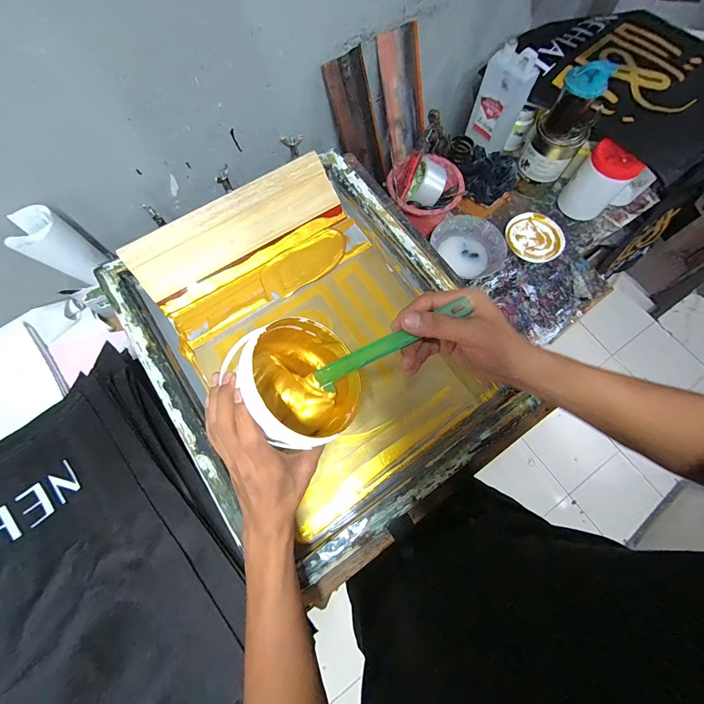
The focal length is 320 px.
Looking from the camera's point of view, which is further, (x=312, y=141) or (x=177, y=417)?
(x=312, y=141)

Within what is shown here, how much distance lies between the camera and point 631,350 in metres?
1.588

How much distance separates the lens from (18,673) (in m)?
0.433

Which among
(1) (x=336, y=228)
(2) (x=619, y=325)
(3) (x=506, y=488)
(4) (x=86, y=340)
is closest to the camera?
(1) (x=336, y=228)

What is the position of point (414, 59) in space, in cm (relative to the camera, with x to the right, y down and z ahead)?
(12.6, -59.0, 64.4)

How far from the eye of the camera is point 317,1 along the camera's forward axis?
0.519 meters

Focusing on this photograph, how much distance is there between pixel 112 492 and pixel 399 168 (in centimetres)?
79.1

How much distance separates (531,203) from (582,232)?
0.138 metres

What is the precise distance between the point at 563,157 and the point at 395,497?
31.40 inches

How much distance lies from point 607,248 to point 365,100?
3.081 ft

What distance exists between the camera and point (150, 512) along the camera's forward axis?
48.3cm

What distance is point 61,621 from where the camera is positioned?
45.9 centimetres

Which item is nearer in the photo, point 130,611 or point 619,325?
point 130,611

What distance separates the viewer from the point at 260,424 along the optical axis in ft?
0.895

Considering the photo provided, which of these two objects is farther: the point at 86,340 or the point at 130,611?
the point at 86,340

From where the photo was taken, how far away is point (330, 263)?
0.556 meters

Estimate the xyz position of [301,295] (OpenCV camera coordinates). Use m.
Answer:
(-0.084, -0.094, 0.536)

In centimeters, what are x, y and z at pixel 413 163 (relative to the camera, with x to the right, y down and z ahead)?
(12.6, -38.9, 66.0)

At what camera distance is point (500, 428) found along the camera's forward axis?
437mm

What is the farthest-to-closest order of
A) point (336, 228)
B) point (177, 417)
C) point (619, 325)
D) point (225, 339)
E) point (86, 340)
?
point (619, 325), point (86, 340), point (336, 228), point (225, 339), point (177, 417)

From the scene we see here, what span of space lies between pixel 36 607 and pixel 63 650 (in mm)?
73

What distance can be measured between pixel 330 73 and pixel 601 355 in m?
1.623

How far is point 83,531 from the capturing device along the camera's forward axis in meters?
0.497
